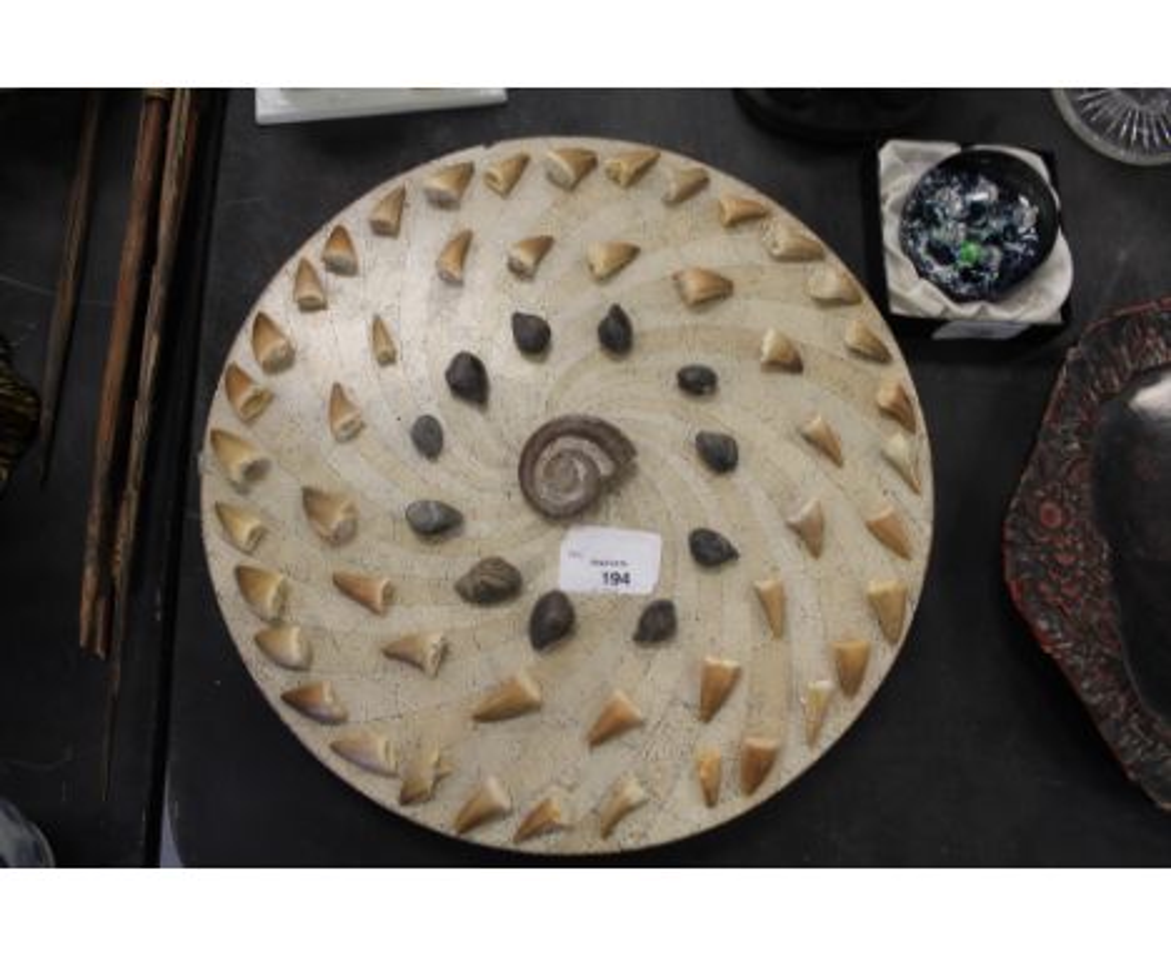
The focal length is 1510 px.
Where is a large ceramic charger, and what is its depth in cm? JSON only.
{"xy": [634, 524], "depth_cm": 84.3}
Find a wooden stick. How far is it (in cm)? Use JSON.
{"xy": [121, 371], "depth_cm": 91.0}
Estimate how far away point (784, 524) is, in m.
0.843
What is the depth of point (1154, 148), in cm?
102.1
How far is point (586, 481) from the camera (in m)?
0.836
